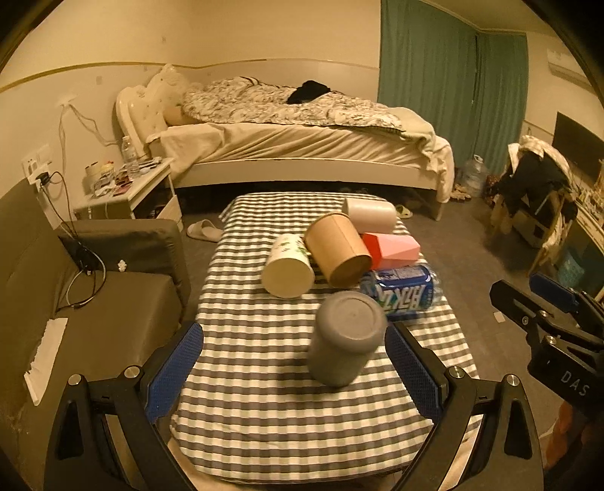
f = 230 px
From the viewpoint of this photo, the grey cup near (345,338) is 18.2 centimeters away.
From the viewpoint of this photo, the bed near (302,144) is 116.6 centimeters away.
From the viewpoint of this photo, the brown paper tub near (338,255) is 31.0 centimeters away.
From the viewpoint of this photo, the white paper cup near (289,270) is 30.7 centimeters away.
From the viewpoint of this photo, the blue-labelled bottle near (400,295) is 26.9 centimeters away.
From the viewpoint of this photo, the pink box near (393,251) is 33.6 centimeters away.
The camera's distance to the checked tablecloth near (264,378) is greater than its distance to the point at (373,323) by 5.1 centimeters.
